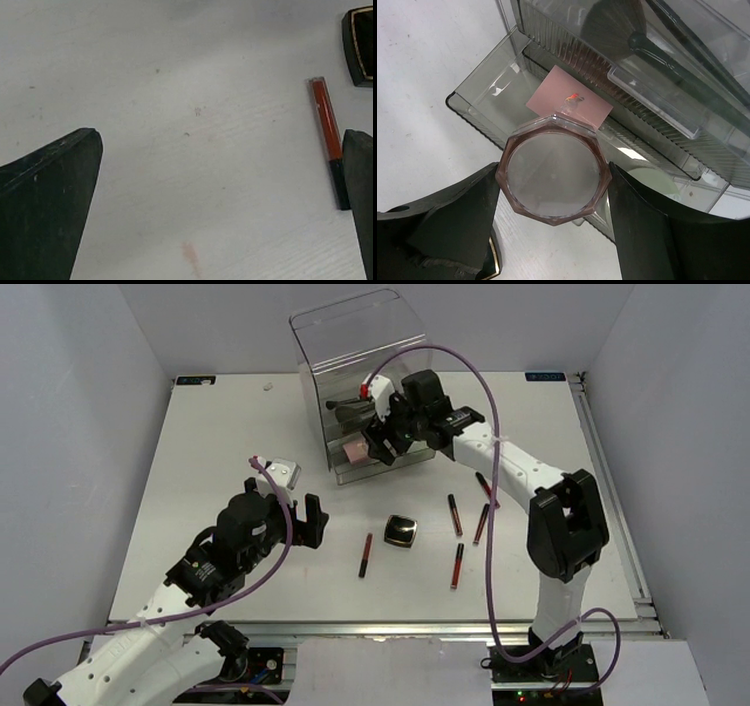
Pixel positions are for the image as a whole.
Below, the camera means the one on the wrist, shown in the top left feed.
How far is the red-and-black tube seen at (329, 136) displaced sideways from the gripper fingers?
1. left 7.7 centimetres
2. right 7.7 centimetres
2
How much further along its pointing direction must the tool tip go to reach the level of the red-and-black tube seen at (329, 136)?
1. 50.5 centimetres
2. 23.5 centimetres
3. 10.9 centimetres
3
